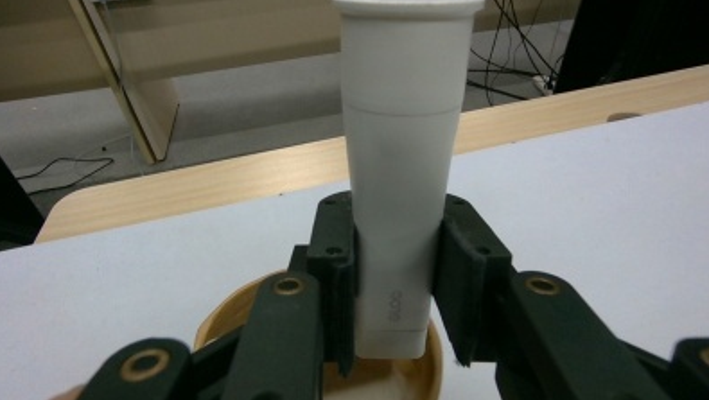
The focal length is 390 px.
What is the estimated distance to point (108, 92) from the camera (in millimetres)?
2118

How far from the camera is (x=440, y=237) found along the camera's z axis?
3.22 inches

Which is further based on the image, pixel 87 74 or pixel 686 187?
pixel 87 74

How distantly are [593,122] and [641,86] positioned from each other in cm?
11.1

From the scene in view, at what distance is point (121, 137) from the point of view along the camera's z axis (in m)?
1.740

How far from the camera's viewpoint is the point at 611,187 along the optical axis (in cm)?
28.2

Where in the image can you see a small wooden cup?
(221,314)

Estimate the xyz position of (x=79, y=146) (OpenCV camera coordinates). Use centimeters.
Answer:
(-120.5, -23.7, 170.9)

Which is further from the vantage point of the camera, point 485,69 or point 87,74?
point 485,69

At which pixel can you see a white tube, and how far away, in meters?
(401, 162), 0.068 meters

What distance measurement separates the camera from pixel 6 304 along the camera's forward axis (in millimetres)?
236

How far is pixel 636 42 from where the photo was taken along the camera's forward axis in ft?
3.679

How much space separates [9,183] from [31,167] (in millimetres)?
826

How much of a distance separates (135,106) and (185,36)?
12.93 inches

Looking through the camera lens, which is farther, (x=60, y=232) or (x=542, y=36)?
(x=542, y=36)

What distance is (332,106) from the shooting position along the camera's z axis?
6.011 ft

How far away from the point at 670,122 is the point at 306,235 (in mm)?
337

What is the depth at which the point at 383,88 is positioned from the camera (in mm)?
63

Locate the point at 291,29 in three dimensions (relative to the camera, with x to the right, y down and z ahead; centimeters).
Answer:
(-22.5, -61.2, 139.3)
